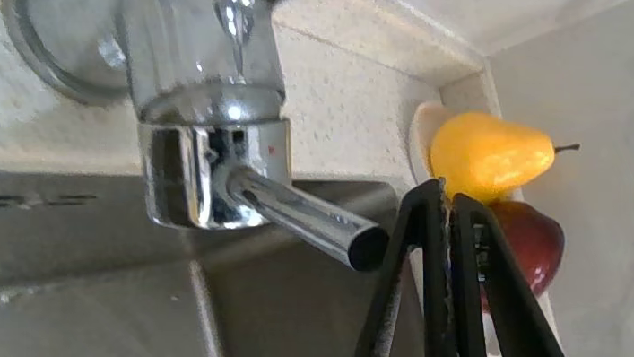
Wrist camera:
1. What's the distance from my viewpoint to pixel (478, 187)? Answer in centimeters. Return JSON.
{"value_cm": 45.0}
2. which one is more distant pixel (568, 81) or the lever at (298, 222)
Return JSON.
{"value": "pixel (568, 81)"}
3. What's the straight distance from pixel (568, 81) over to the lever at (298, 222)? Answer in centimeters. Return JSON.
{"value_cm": 41.2}
